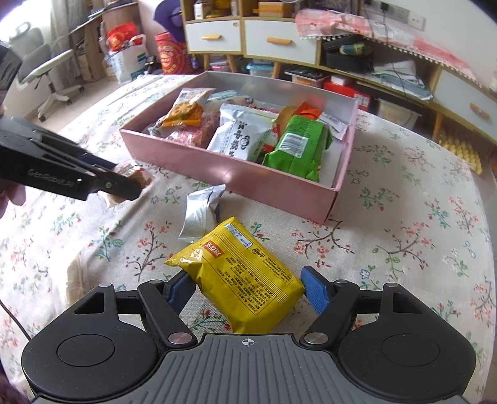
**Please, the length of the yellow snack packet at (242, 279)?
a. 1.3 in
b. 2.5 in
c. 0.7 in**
b. 2.5 in

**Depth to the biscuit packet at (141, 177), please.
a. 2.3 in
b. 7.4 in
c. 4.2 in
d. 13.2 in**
b. 7.4 in

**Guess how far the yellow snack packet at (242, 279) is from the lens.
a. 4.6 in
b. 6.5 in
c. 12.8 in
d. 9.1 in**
a. 4.6 in

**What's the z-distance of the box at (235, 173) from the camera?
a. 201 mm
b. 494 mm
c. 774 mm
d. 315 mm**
a. 201 mm

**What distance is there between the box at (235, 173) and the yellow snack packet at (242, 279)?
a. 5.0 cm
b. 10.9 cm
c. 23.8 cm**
b. 10.9 cm

